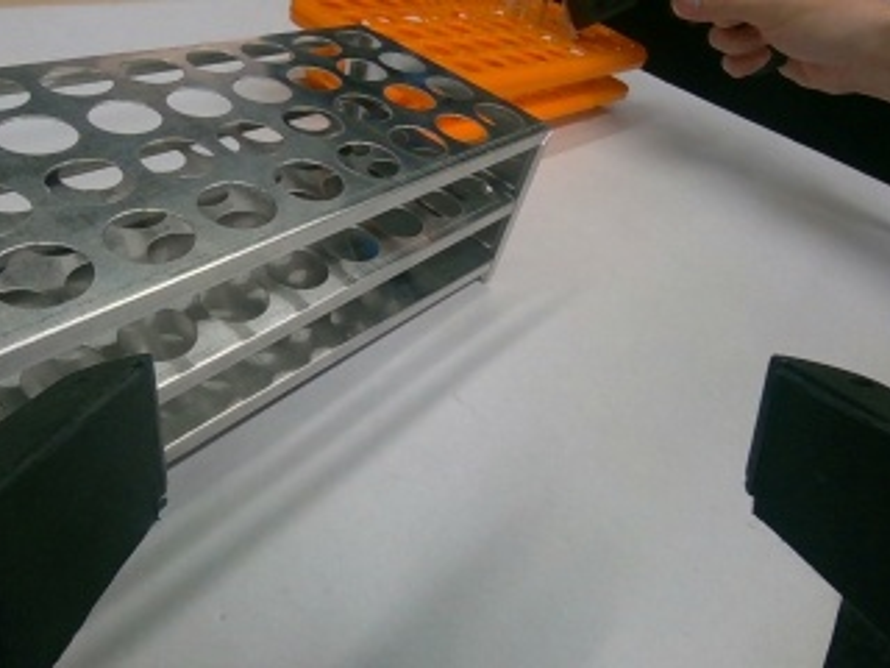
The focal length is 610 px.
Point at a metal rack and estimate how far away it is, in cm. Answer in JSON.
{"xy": [215, 204], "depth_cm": 14.9}
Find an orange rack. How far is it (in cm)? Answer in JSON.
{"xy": [549, 68], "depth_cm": 36.0}
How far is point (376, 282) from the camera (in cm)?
19.2
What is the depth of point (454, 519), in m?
0.18
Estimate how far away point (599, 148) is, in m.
0.41
